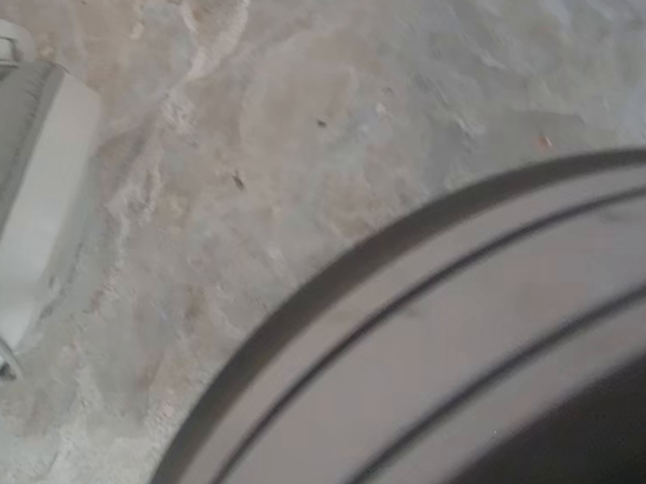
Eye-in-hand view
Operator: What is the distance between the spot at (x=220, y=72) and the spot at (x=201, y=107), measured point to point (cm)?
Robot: approx 2.4 cm
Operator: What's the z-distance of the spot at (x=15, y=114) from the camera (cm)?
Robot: 18.8 cm or so.
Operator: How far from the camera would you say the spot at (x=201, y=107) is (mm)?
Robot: Somewhere near 323 mm.
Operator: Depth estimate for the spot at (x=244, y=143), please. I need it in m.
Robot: Close to 0.328 m.
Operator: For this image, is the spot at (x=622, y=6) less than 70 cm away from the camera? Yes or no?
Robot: Yes
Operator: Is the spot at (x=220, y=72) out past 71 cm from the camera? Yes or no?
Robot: No
